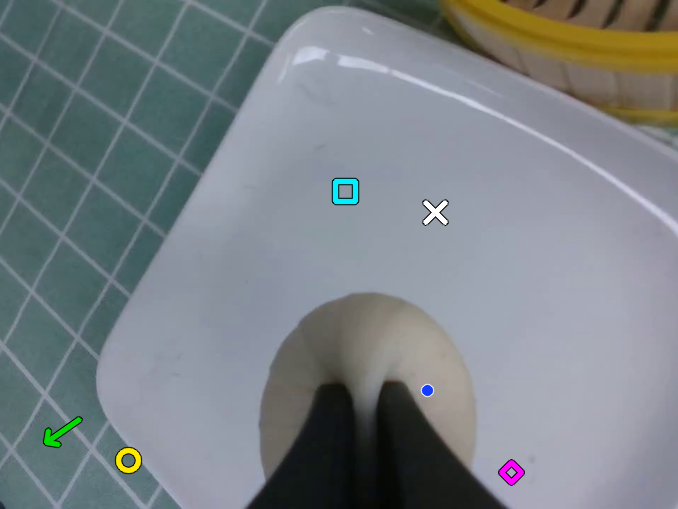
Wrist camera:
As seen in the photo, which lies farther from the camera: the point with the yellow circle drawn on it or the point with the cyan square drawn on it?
The point with the yellow circle drawn on it
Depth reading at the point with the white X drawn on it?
290 mm
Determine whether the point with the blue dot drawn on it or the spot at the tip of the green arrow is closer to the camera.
The point with the blue dot drawn on it
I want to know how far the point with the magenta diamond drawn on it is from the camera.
257 mm
